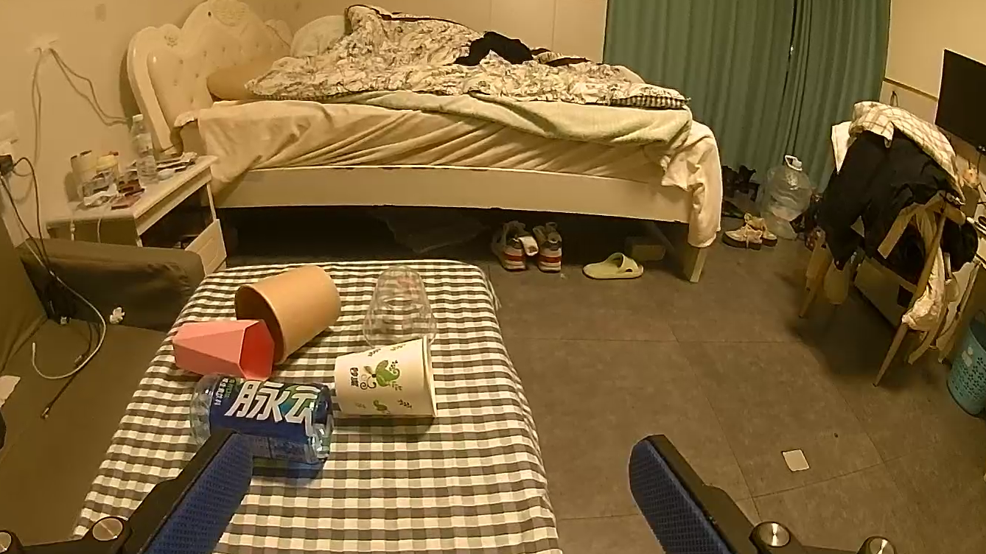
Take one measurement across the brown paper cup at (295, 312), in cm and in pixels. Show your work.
Real span ≈ 7.5 cm
Endpoints: (269, 278), (313, 336)
Span in the image = √((313 − 269)² + (336 − 278)²) = 73 px
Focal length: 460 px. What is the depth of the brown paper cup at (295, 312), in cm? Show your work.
Distance from the camera = focal length × real span / span in the image = 460 × 7.5 / 73 = 47.3 cm
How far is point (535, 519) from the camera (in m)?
0.31
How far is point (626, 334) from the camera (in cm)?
136.0
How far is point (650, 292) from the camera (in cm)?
156.4
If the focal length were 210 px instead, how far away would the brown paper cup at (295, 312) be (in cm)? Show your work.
Distance from the camera = focal length × real span / span in the image = 210 × 7.5 / 73 = 21.6 cm
